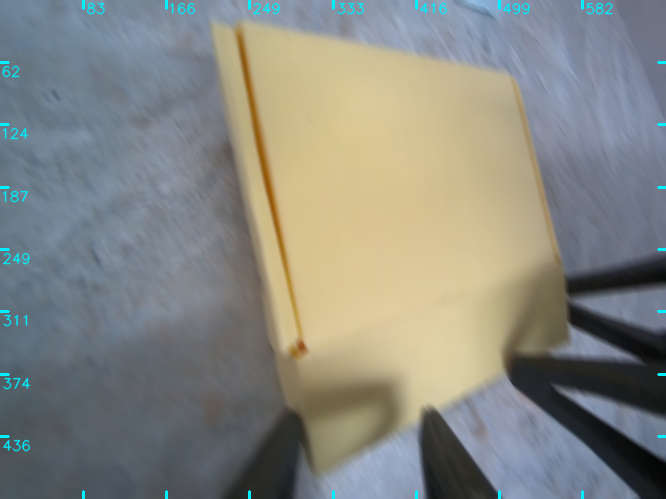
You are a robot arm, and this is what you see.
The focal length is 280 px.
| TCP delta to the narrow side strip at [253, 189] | left 3.2 centimeters; up 6.7 centimeters; forward 2.8 centimeters |
